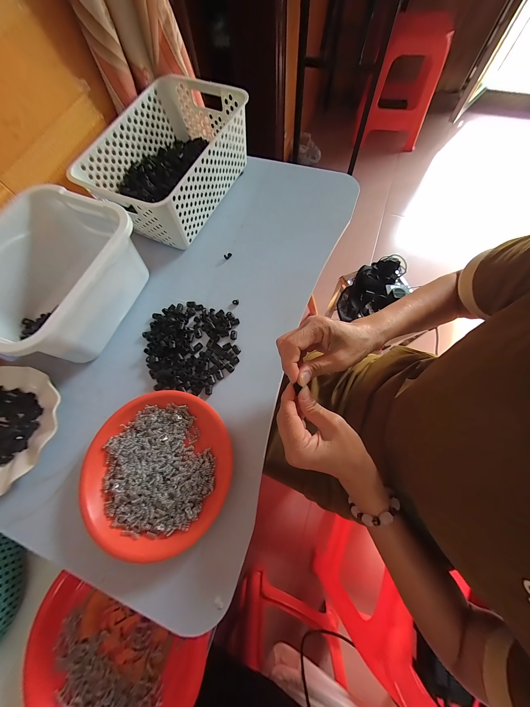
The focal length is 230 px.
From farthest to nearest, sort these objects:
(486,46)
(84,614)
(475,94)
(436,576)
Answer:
(475,94) > (486,46) > (84,614) > (436,576)

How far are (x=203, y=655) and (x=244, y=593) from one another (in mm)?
564

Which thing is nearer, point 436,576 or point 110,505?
point 436,576

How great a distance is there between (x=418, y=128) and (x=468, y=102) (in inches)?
11.51

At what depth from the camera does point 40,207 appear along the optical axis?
14.19 inches

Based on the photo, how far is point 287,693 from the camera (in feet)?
1.352

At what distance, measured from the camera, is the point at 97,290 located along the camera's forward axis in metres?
0.319

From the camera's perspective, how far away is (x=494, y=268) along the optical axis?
25.0 cm

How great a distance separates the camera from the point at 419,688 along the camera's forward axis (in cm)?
39.2

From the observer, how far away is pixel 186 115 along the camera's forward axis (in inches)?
19.09

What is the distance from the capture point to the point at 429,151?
1.399 meters

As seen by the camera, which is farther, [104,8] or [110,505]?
[104,8]

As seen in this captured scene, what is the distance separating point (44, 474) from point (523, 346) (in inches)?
22.21

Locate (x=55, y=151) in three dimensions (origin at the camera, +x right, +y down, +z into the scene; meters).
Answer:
(-0.344, -0.331, 0.379)

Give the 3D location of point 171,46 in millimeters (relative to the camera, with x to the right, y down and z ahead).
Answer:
(-169, -552, 415)

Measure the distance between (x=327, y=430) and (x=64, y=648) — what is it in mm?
455

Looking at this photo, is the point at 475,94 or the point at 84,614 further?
the point at 475,94

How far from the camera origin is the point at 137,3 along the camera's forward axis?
1.168 feet

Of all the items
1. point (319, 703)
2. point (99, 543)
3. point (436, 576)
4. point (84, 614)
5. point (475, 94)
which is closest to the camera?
point (436, 576)

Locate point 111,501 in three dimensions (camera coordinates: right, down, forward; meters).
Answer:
(-0.198, 0.190, 0.296)

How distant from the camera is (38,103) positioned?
0.344 metres

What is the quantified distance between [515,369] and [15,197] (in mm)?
642

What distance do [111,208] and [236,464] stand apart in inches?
16.29
